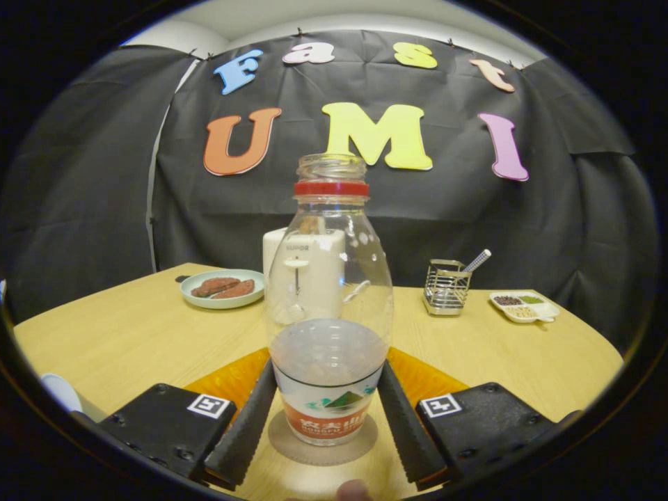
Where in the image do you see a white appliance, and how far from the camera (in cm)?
[320,274], 8.8 cm

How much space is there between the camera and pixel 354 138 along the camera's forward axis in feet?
2.02

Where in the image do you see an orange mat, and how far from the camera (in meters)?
[229, 379], 0.088 meters

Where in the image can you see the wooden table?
(138, 334)

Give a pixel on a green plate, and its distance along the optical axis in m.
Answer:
[222, 287], 0.462 m

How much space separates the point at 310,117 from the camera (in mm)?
633

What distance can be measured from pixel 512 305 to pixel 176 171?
124.8 centimetres

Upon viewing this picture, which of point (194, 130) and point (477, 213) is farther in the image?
point (194, 130)

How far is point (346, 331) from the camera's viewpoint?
89 mm

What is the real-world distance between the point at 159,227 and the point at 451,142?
1.19m

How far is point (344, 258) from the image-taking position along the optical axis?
0.09m

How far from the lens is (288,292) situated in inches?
3.61

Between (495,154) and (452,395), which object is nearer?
(452,395)

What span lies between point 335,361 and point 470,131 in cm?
81.1

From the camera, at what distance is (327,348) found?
0.09 m

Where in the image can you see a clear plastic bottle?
[328,307]

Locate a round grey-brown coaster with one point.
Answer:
(291,445)

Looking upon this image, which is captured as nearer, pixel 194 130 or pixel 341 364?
pixel 341 364

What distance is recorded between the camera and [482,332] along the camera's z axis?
31.3cm

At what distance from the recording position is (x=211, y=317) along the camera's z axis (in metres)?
0.36

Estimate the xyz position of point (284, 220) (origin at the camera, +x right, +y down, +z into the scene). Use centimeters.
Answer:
(-14.8, -10.6, 67.5)

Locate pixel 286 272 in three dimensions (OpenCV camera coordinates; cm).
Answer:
(-2.0, 1.0, 9.2)

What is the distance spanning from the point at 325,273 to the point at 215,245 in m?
0.77
